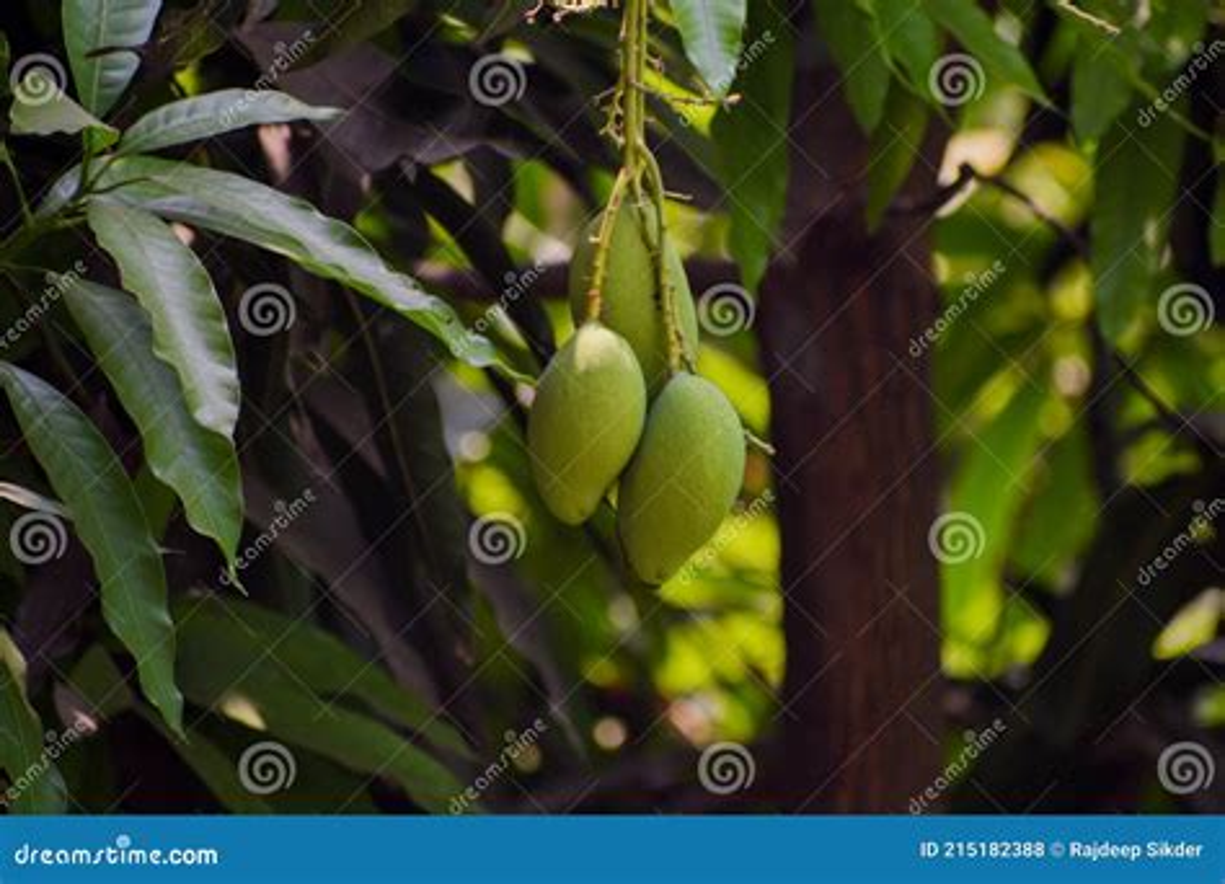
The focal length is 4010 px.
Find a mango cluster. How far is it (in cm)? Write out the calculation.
Pixel: (634, 409)
Edges: (621, 205), (657, 582)
Span in the image = sqrt((657 - 621)**2 + (582 - 205)**2) = 379 px
True span ~ 16.9 cm
Distance = focal length * true span / span in the image = 4010 * 16.9 / 379 = 178.8 cm
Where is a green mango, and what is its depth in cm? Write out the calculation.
Pixel: (680, 476)
Edges: (647, 580), (711, 383)
Span in the image = sqrt((711 - 647)**2 + (580 - 383)**2) = 207 px
True span ~ 9.2 cm
Distance = focal length * true span / span in the image = 4010 * 9.2 / 207 = 178.2 cm
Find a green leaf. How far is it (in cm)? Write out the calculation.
Pixel: (277, 236)
Edges: (71, 174), (494, 355)
Span in the image = sqrt((494 - 71)**2 + (355 - 174)**2) = 460 px
True span ~ 22.8 cm
Distance = focal length * true span / span in the image = 4010 * 22.8 / 460 = 198.8 cm
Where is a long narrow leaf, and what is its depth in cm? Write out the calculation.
Pixel: (174, 308)
Edges: (120, 205), (233, 430)
Span in the image = sqrt((233 - 120)**2 + (430 - 205)**2) = 252 px
True span ~ 12.2 cm
Distance = focal length * true span / span in the image = 4010 * 12.2 / 252 = 194.1 cm
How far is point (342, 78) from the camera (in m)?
2.389
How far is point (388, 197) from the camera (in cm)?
261.6
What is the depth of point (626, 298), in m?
1.806
